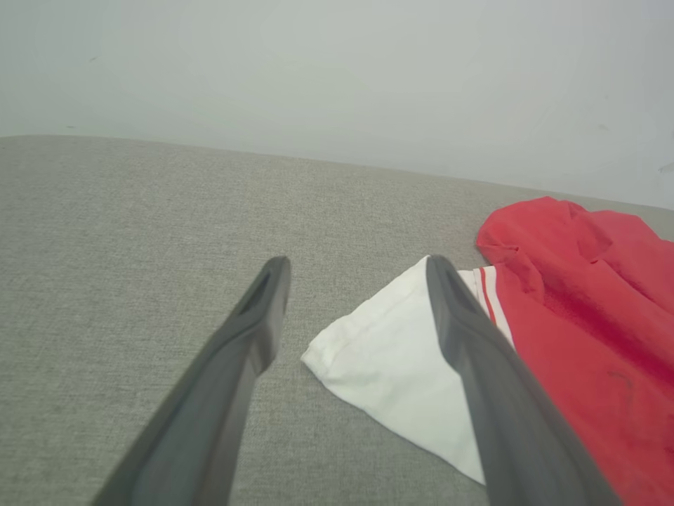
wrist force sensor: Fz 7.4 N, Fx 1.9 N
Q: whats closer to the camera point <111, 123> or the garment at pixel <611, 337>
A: the garment at pixel <611, 337>
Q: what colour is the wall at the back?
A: It's a pale grey, close to white.
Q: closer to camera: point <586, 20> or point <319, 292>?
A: point <319, 292>
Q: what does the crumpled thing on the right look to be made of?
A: It looks like soft fabric.
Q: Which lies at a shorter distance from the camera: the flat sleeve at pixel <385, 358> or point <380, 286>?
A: the flat sleeve at pixel <385, 358>
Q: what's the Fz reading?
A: 7.4 N
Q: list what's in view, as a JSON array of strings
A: ["red and white garment", "grey textured surface", "pale wall", "two gripper fingers"]
